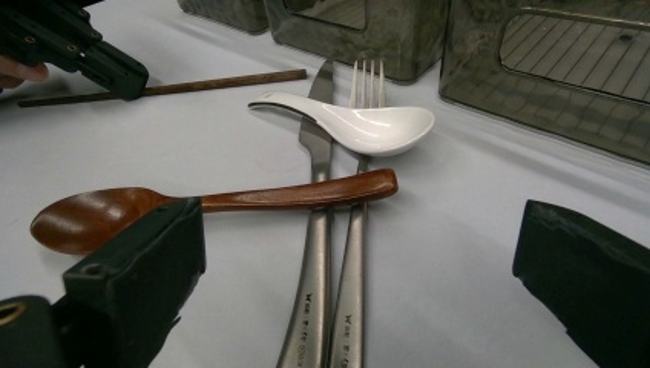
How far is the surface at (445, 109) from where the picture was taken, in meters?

0.207 meters

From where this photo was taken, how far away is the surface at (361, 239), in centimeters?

14.7 centimeters

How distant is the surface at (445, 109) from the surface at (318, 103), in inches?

3.1 inches

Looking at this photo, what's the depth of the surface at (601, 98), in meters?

0.154 meters

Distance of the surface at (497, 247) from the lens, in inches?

5.5 inches

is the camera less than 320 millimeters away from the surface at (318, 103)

yes

